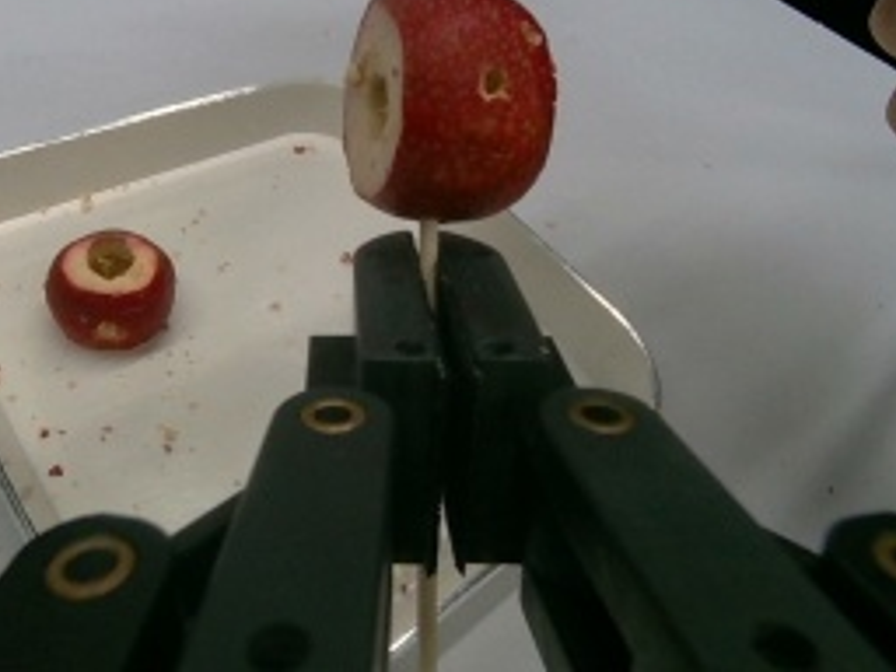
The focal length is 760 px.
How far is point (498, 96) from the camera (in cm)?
7.4
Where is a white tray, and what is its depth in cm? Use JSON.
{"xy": [117, 435], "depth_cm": 16.7}
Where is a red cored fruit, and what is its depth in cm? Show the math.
Pixel: (113, 278)
Edges: (47, 288), (173, 288)
Span in the image = 173 − 47 = 126 px
True span ≈ 2.8 cm
Depth = focal length × true span ÷ span in the image = 760 × 2.8 ÷ 126 = 16.9 cm
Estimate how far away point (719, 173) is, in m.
0.301
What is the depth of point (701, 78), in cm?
35.6
